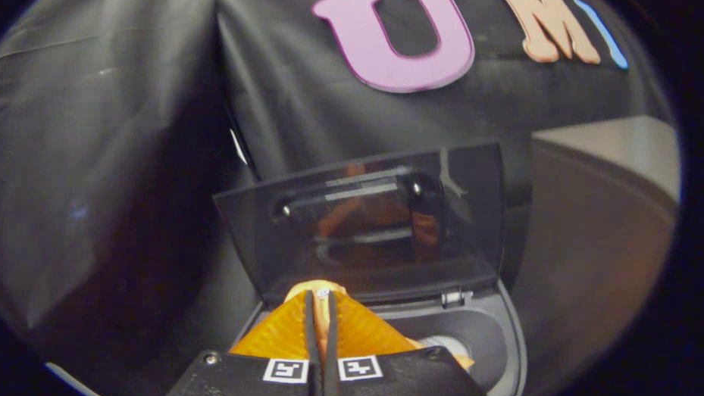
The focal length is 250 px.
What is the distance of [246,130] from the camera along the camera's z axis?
0.46 m

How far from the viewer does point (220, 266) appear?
0.40 metres

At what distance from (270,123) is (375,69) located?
25.2 cm

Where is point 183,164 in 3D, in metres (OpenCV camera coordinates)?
(-0.271, -0.061, 0.333)

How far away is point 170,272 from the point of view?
11.66 inches

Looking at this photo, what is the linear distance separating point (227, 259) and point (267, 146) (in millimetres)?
274

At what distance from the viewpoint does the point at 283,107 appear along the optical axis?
18.93 inches

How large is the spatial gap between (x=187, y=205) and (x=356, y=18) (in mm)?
522

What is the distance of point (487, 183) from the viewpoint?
242mm

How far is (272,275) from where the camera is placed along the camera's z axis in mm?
314

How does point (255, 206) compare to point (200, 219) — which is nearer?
point (255, 206)

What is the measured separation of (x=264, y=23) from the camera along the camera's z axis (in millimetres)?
390

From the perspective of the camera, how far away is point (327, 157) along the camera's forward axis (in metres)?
0.53

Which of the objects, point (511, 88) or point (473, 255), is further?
point (511, 88)

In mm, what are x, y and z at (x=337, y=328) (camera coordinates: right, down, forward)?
(-5, 66, 95)

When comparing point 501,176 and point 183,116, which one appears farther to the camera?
point 183,116

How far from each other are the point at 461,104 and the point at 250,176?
0.47 meters
